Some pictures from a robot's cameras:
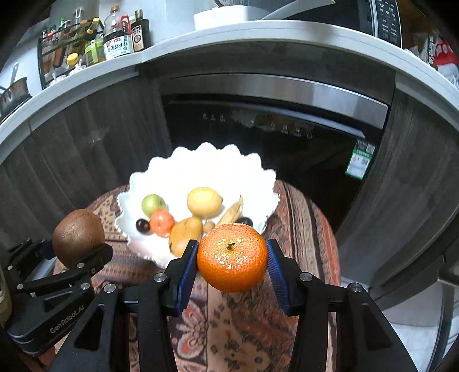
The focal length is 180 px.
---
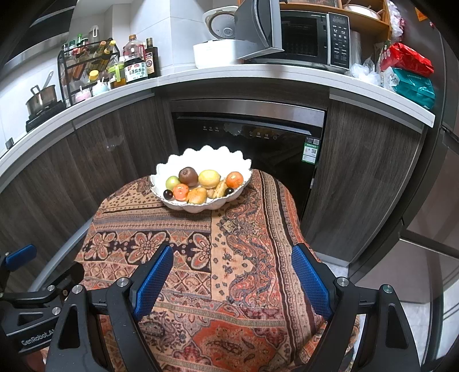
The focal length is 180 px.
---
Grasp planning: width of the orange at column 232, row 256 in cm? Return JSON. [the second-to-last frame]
{"answer_cm": 4.2}
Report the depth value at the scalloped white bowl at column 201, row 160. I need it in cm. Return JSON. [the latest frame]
{"answer_cm": 57.3}
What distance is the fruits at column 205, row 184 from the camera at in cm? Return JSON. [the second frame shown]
{"answer_cm": 48.0}
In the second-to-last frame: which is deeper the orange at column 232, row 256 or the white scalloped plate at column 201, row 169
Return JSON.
{"answer": "white scalloped plate"}
